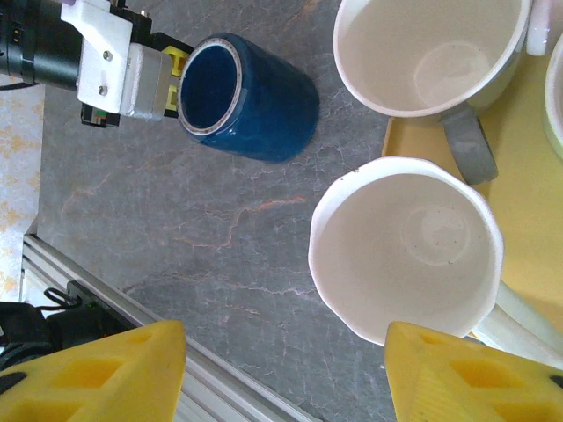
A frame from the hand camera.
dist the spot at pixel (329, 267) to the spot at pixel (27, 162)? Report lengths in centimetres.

They're about 72.9 centimetres apart.

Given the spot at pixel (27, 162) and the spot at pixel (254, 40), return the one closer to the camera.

The spot at pixel (254, 40) is nearer the lens.

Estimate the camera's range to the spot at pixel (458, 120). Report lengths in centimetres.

15.5 centimetres, roughly.

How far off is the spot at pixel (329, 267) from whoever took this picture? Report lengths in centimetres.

Its depth is about 17.3 centimetres.

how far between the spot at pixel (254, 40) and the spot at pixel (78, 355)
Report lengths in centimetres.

Close to 32.8 centimetres.

